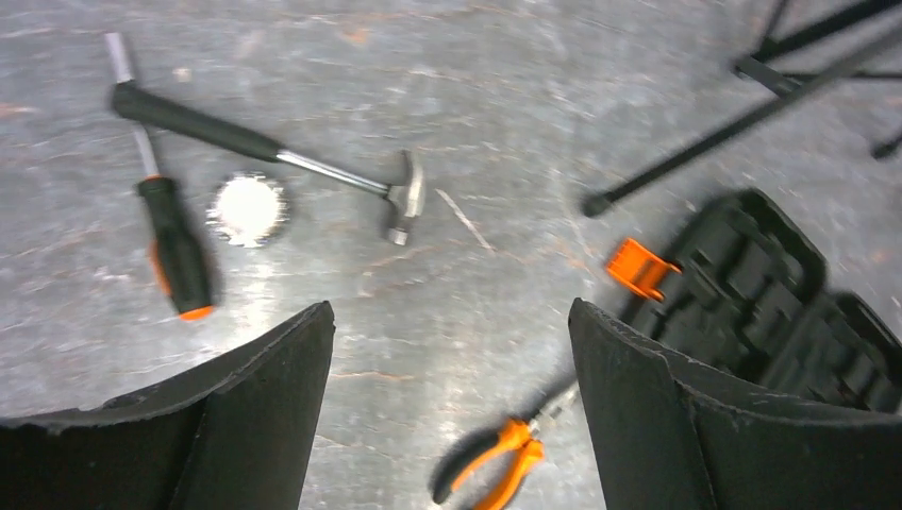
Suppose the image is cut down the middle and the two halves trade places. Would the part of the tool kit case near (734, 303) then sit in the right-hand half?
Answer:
No.
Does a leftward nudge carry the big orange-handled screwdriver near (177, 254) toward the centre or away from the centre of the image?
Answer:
Away from the centre.
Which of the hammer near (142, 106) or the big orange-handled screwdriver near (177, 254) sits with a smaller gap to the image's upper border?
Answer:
The hammer.
